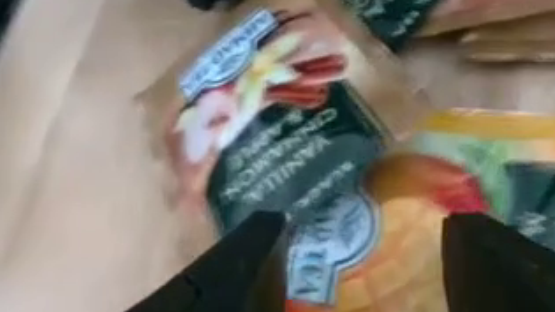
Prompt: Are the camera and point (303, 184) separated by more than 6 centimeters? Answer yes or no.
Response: Yes.

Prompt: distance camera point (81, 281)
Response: 15.7 centimeters.

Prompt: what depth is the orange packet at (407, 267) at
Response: 11.2 centimeters.

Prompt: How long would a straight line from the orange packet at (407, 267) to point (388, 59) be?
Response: 4.7 centimeters.

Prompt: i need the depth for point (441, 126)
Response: 12.8 centimeters.

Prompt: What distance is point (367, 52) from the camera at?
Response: 13.3 centimeters.

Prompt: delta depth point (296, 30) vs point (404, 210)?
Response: 2.9 centimeters.

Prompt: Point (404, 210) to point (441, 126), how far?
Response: 2.4 centimeters.

